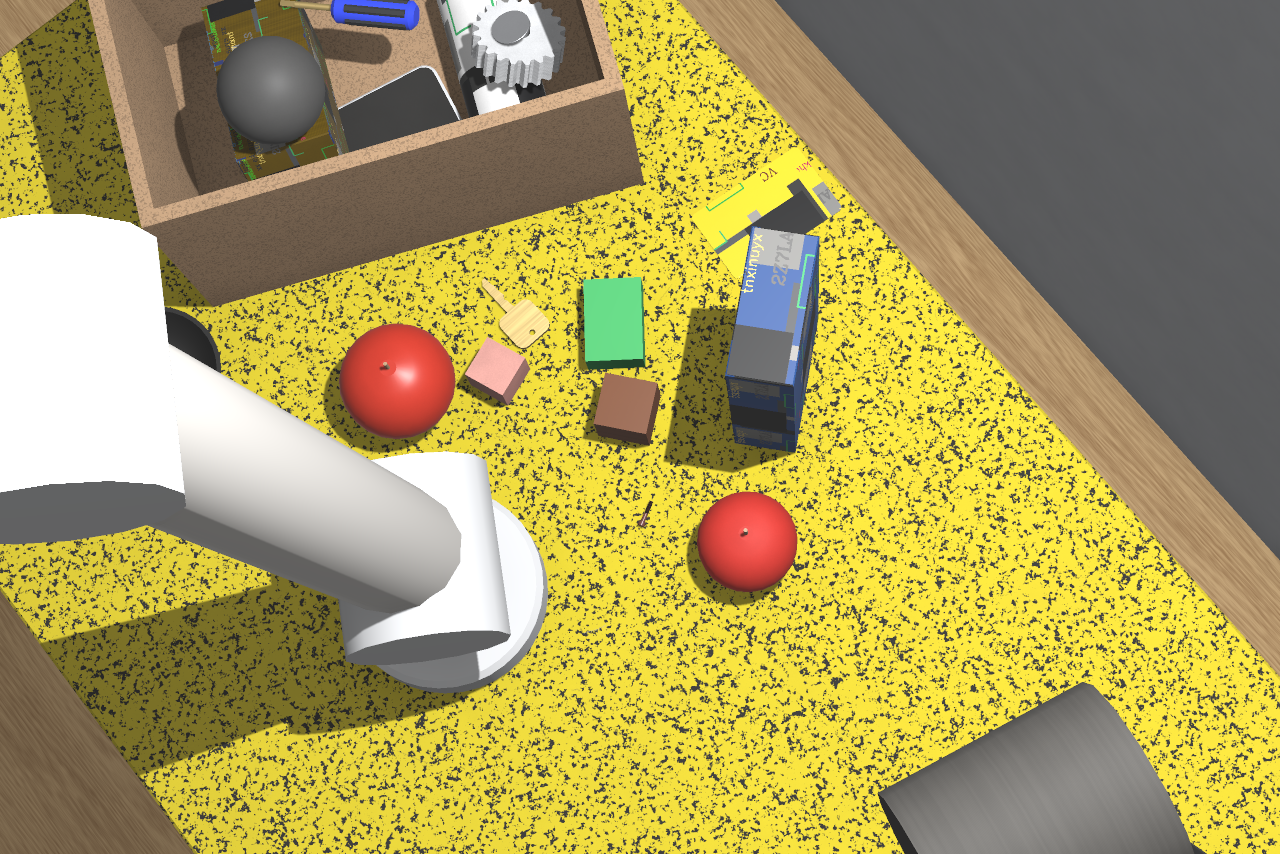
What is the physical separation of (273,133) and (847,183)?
3.498ft

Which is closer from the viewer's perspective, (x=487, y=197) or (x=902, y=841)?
(x=902, y=841)

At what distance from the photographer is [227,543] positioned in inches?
41.88

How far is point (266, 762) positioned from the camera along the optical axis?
146.8cm

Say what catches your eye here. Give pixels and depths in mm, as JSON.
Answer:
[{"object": "box", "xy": [773, 338], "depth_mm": 1325}, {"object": "card", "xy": [766, 205], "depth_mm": 1528}]

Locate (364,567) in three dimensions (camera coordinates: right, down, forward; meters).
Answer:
(-0.143, 0.073, 1.195)

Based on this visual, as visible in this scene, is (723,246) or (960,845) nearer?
(960,845)

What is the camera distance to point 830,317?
4.947 ft

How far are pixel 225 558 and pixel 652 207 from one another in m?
0.364

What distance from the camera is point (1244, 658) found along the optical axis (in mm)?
1438

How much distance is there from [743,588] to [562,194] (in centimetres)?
29.0

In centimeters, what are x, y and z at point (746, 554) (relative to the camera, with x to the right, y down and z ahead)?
(6.6, 7.9, 141.9)

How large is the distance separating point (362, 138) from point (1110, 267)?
0.818 metres

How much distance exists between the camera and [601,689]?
1.463 metres

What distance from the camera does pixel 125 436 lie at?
866 millimetres

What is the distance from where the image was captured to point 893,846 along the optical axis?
4.684 feet

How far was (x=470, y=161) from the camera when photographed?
1417 mm
